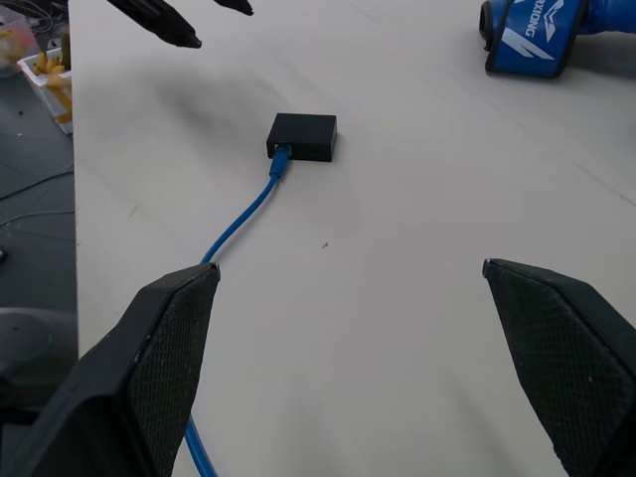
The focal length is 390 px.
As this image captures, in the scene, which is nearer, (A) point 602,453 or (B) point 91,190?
(A) point 602,453

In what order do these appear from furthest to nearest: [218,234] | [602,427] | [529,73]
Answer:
[529,73] → [218,234] → [602,427]

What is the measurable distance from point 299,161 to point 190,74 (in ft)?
0.620

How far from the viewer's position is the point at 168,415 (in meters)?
0.069

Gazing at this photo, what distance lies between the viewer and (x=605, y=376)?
0.061 m

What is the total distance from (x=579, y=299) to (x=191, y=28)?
37.4cm

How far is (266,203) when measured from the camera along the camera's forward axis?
29.8 cm

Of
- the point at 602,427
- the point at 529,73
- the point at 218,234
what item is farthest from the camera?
the point at 529,73

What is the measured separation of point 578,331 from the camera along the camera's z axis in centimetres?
6.7

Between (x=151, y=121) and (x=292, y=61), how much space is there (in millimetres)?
167

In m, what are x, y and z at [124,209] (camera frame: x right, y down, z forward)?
(-0.147, -0.022, 0.302)

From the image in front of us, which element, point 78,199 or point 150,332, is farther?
point 78,199

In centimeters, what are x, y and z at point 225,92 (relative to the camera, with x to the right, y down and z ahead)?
(-9.0, -14.6, 39.6)

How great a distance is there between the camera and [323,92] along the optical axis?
39.2 cm

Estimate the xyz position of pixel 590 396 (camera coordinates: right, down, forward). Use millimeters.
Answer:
(45, 26, 64)

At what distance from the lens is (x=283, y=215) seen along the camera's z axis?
0.290 meters

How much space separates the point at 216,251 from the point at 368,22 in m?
0.388

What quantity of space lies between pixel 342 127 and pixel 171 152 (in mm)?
153

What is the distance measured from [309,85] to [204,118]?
11.2 cm

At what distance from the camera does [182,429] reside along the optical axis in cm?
7.5

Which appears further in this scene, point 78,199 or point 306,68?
point 306,68

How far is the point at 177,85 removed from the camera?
408 mm

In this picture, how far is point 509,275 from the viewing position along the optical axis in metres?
0.092
